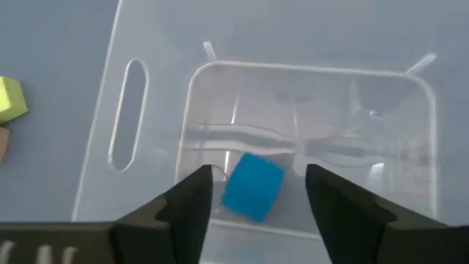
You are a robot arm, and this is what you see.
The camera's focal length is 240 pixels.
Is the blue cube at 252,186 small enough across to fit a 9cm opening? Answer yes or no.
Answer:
yes
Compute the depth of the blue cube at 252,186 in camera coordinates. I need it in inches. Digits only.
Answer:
6.1
